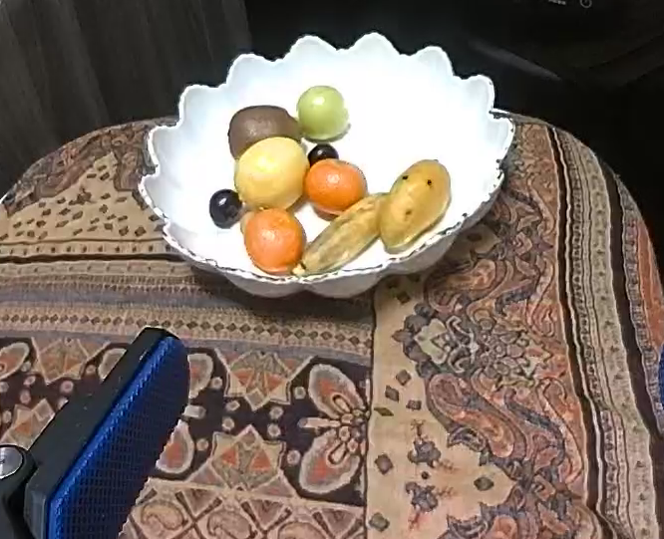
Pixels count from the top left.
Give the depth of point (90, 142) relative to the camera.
About 60.7 cm from the camera.

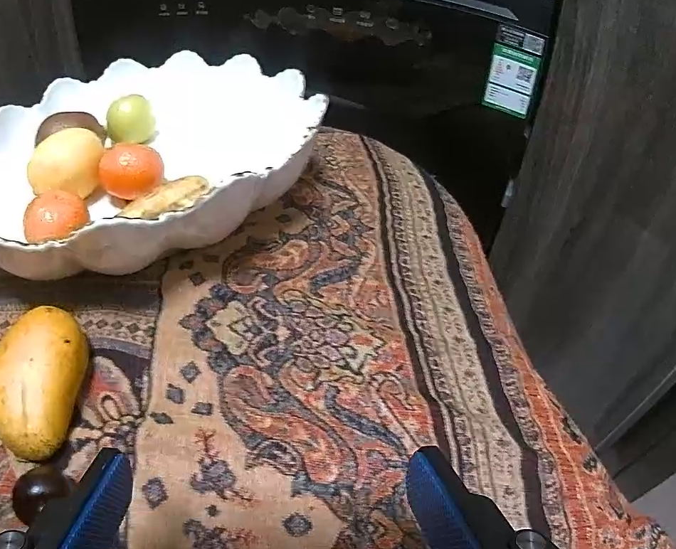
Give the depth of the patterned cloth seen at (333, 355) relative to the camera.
About 21.2 cm from the camera.

